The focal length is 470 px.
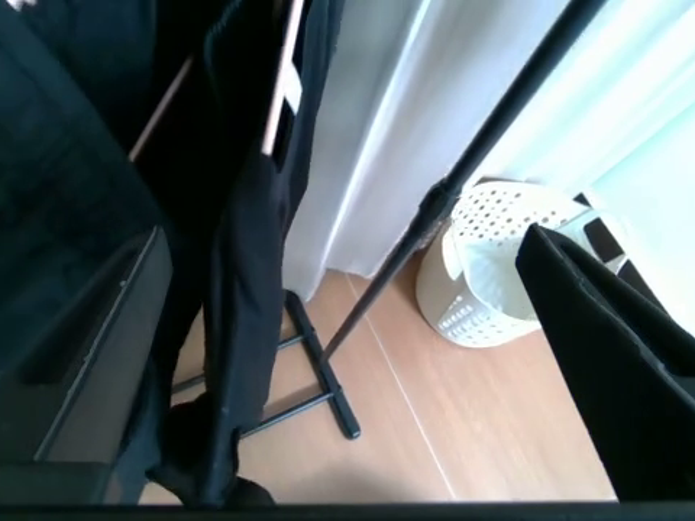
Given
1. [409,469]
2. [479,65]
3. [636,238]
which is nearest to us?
[479,65]

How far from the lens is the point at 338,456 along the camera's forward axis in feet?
3.761

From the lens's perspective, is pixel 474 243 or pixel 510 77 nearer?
pixel 510 77

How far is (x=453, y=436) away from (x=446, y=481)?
0.112 m

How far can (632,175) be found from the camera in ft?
4.589

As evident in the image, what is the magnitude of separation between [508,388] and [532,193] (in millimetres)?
532

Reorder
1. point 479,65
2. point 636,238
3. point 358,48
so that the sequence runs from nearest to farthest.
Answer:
point 358,48, point 479,65, point 636,238

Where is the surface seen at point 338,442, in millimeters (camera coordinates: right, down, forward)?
(-25, 448, 1162)

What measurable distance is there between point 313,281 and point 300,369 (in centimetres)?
24.2

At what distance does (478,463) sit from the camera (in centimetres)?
121.0

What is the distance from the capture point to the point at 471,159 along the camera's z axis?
18.24 inches

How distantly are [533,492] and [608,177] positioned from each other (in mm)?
925

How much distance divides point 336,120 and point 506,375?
96.3 centimetres

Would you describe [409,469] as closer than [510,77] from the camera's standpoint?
No

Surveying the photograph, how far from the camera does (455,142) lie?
84.7 centimetres

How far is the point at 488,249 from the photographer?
4.575 feet

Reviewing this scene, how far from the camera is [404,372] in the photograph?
1286 millimetres

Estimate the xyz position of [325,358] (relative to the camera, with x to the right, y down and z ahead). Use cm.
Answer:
(-5.8, 24.4, 117.9)

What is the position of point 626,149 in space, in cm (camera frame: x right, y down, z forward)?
(73.3, -29.3, 129.3)

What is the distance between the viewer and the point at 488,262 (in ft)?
4.567

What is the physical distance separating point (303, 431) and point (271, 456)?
96 mm

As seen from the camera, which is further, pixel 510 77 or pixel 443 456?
pixel 443 456

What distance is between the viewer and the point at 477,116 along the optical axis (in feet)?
2.577
